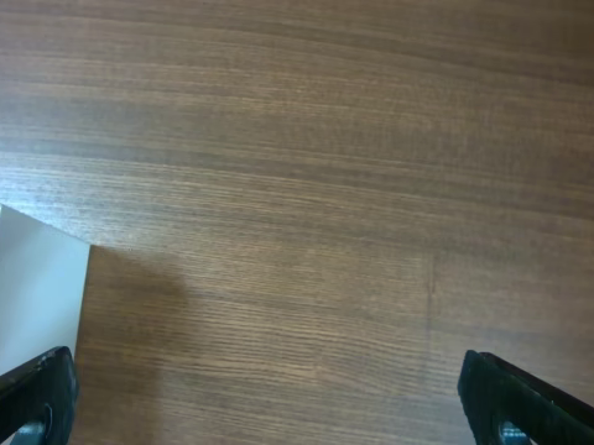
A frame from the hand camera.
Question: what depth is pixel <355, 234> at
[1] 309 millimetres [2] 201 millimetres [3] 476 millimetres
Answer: [1]

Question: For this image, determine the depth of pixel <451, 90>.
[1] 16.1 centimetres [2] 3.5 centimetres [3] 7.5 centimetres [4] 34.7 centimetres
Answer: [4]

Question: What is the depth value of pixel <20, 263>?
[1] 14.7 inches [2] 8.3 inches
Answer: [2]

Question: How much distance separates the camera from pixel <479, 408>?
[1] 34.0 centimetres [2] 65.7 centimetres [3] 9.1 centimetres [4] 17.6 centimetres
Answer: [3]

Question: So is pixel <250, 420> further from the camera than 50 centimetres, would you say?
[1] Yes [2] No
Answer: [2]

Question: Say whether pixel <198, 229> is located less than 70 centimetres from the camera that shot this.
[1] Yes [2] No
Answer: [1]

